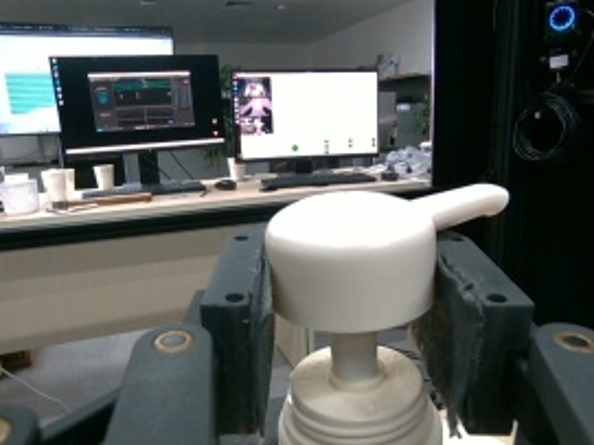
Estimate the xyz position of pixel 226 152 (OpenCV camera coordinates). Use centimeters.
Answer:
(-30.1, -30.1, 206.5)

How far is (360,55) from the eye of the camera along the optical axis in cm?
578.7

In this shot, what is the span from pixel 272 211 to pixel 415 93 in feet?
14.134

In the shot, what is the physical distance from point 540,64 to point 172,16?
5.020 meters

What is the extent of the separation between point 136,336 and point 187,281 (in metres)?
0.942

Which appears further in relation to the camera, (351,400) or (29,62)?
(29,62)

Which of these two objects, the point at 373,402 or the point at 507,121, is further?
the point at 507,121

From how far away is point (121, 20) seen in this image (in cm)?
536.7

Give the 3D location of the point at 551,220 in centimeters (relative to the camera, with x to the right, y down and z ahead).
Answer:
(65.9, -0.5, 121.4)

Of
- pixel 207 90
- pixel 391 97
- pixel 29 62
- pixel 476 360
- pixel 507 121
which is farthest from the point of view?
pixel 391 97

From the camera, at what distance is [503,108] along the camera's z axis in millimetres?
1200

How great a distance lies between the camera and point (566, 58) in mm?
1084

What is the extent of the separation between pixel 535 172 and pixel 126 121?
4.656ft

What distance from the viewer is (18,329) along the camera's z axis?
1.490 metres

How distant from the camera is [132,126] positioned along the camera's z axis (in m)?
1.824

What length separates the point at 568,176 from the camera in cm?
116.5

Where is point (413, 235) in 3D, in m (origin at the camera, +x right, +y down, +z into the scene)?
(0.021, 0.002, 0.086)

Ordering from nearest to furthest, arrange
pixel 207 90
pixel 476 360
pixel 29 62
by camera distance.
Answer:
pixel 476 360
pixel 207 90
pixel 29 62

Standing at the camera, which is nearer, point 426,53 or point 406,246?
point 406,246

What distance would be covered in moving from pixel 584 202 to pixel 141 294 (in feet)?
4.356

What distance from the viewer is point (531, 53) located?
114.2cm

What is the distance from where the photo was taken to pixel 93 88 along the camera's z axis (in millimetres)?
1754

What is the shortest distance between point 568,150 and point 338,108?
0.955 meters
